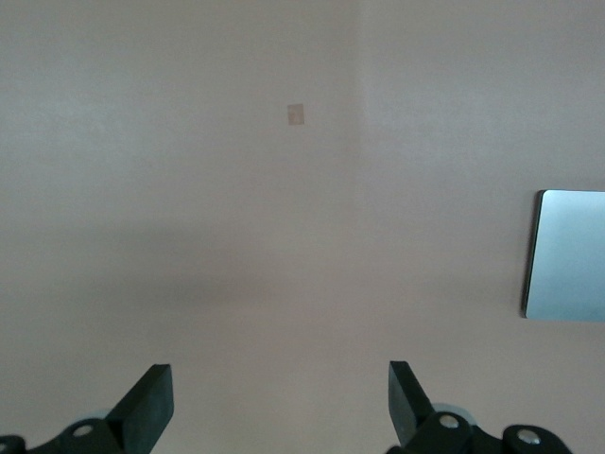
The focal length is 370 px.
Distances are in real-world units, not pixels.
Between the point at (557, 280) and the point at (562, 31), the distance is 37 centimeters.
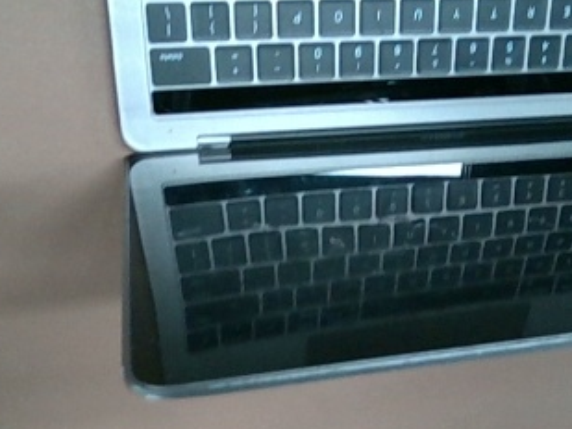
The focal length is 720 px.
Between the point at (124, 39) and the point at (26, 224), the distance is 10 centimeters.
